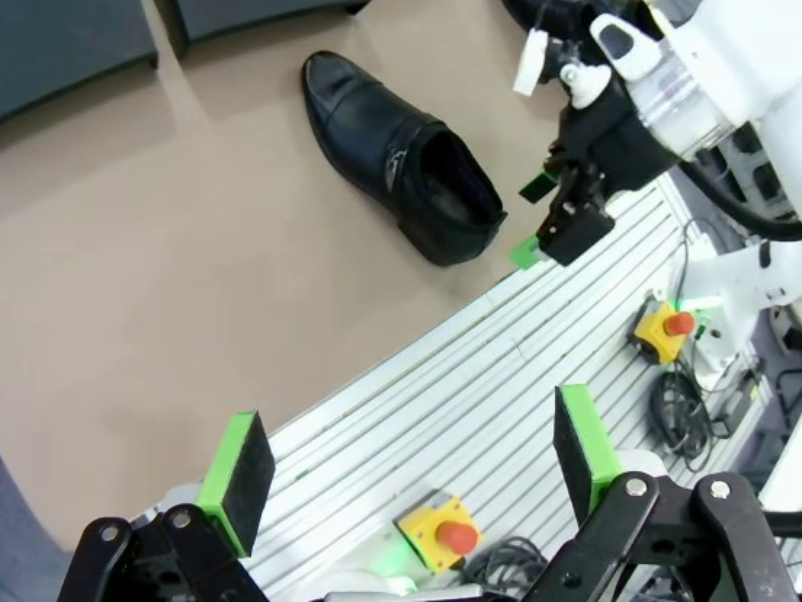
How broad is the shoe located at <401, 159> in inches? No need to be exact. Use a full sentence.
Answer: The shoe located at <401, 159> measures 4 inches across.
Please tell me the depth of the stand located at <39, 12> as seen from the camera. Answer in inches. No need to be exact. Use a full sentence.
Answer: The depth at the stand located at <39, 12> is 14 inches.
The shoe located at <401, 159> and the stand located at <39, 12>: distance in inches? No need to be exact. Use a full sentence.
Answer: The vector from the shoe located at <401, 159> to the stand located at <39, 12> has a length of 15 inches.
